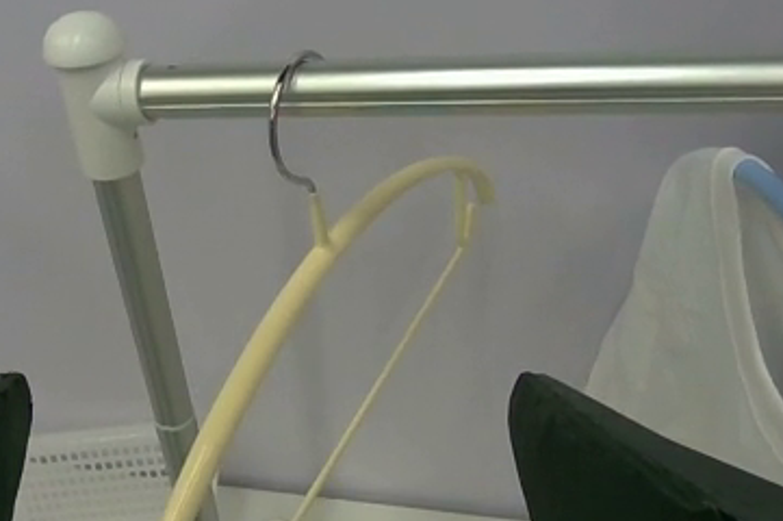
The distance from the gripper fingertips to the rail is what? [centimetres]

about 17.2 cm

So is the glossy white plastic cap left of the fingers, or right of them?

left

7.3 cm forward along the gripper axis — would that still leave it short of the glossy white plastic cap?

yes

